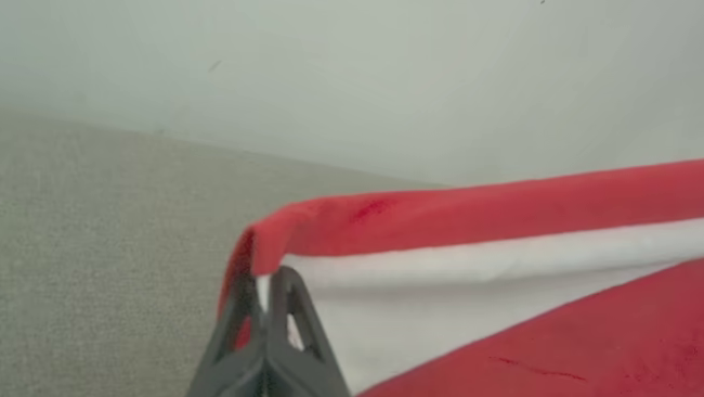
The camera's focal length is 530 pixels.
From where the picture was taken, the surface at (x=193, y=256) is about 0.277 m away.
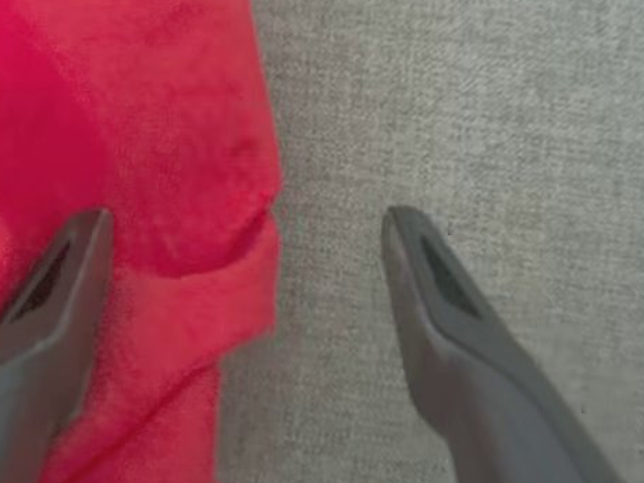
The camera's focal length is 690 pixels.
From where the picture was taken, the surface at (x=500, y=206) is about 0.119 m away.
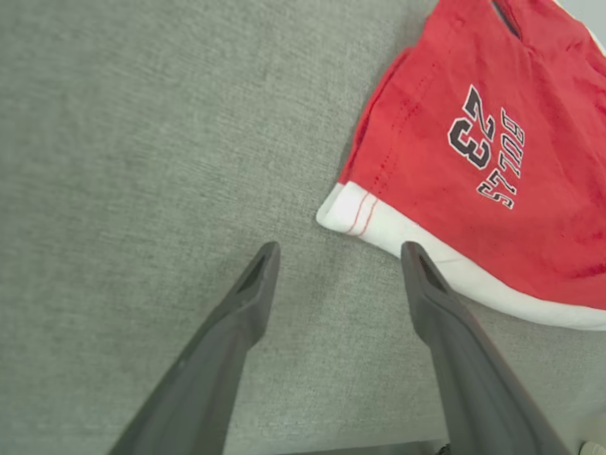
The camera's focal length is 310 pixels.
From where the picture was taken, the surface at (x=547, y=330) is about 0.181 m away.
